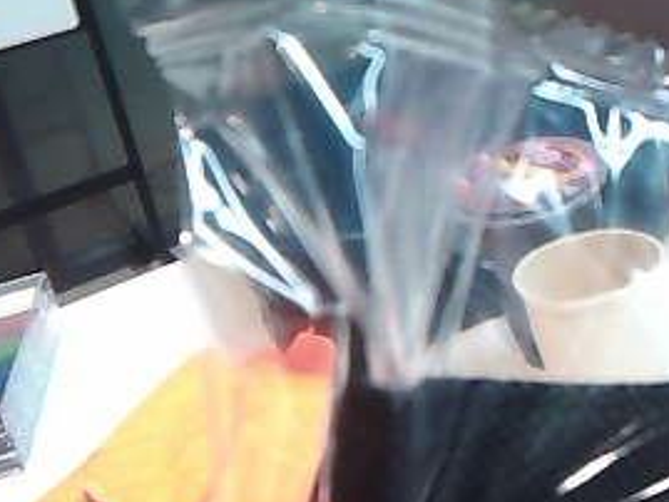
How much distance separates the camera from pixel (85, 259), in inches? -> That's 111.9 in.
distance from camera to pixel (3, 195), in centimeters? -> The camera is 276.1 cm from pixel (3, 195).
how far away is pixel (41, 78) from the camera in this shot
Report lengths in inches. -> About 107.1 in.
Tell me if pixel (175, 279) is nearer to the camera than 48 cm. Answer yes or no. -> No
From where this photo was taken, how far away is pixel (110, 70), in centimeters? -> 273.2 cm.
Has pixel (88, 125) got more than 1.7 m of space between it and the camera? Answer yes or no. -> Yes
